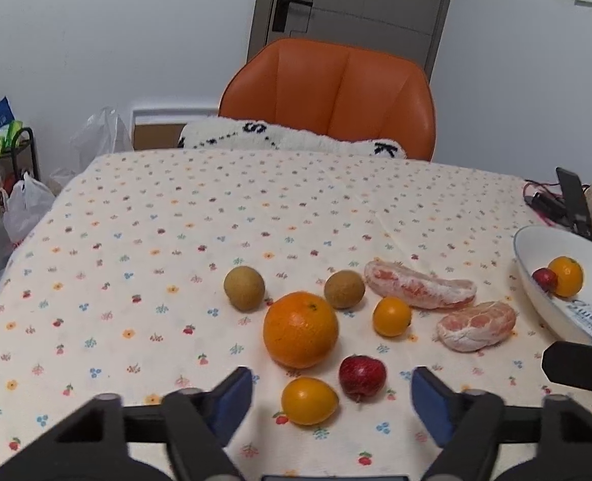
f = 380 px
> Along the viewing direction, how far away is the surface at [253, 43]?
1505 mm
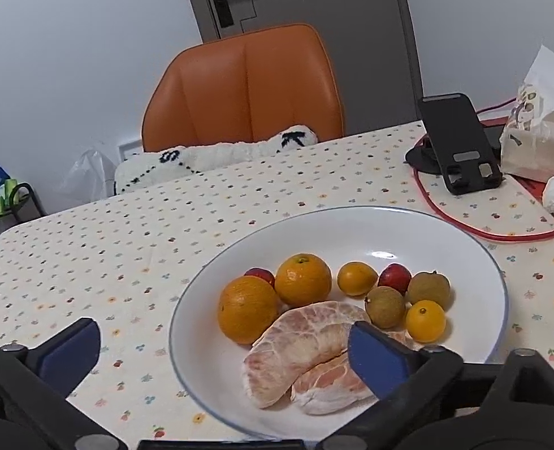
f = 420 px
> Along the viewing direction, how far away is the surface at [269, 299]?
268 mm
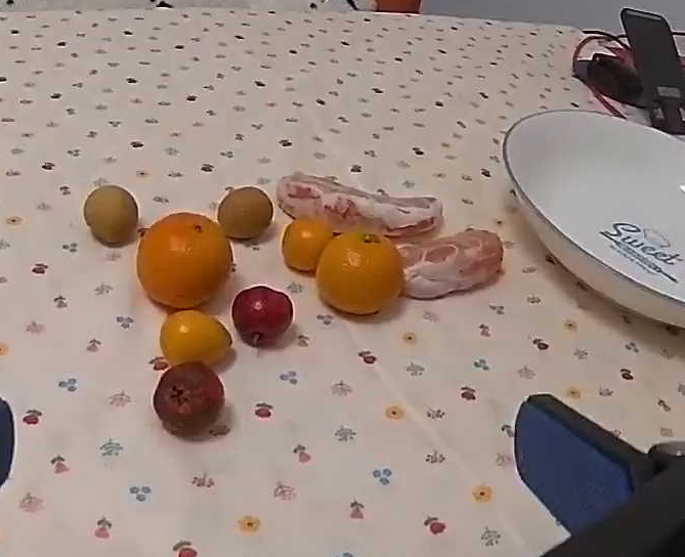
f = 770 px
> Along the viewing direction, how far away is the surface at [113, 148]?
423 mm
